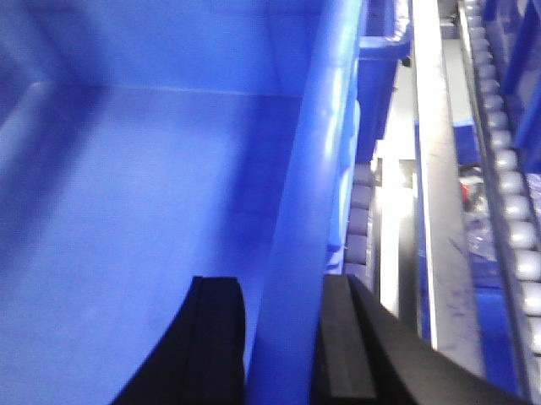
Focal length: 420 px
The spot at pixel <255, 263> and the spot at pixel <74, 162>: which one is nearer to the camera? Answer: spot at pixel <255, 263>
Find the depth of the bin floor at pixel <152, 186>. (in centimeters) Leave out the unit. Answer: 32.1
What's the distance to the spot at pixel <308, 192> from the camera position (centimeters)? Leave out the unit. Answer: 12.5
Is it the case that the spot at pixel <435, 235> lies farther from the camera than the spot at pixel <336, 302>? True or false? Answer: True
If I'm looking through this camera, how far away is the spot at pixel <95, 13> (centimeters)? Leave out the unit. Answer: 34.3
